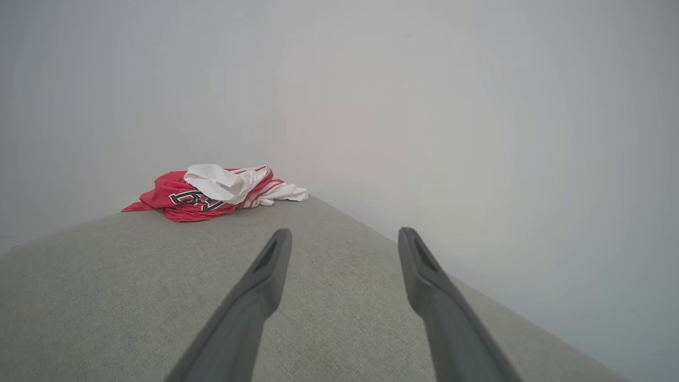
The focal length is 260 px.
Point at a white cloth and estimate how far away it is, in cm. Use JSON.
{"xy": [227, 186], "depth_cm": 43.5}
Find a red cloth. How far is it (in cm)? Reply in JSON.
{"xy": [175, 198], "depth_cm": 41.7}
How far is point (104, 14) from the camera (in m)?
0.620
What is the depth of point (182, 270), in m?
0.333
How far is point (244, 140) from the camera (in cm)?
85.3
